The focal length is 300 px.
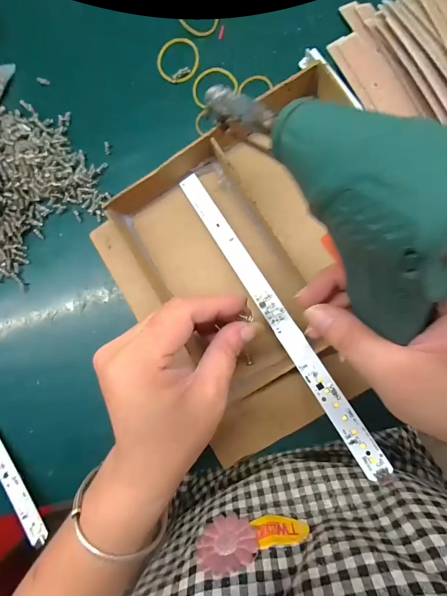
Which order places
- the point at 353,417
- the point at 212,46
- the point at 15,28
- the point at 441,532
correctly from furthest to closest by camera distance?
the point at 15,28
the point at 212,46
the point at 353,417
the point at 441,532

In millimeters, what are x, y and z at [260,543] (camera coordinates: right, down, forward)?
(23, 152, 183)

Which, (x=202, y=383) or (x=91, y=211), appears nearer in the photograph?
(x=202, y=383)

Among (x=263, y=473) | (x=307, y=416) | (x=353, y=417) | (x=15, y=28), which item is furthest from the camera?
(x=15, y=28)

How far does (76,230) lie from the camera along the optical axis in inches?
11.88

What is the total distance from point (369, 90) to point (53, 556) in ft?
1.44

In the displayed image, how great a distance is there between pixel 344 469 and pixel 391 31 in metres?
0.36

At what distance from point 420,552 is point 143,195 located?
309mm

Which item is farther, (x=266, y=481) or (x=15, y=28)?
(x=15, y=28)

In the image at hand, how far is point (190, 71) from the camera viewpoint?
28.9 centimetres

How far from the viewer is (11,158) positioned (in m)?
0.29

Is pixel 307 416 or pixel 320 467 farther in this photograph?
pixel 307 416

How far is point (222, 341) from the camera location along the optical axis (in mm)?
182

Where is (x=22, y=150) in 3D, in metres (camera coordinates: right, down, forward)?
(-0.201, -0.148, 0.296)

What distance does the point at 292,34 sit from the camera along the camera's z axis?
11.12 inches

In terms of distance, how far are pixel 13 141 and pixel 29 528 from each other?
37.1 cm

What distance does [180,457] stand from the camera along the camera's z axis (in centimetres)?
16.4

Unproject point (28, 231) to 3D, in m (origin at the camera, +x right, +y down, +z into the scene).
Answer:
(-0.200, -0.068, 0.302)

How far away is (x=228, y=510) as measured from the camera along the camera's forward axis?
209 millimetres

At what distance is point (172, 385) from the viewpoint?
15.4 cm

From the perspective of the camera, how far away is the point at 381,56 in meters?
0.26

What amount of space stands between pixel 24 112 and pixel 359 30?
1.100 ft

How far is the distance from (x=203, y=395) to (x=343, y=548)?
0.377 feet
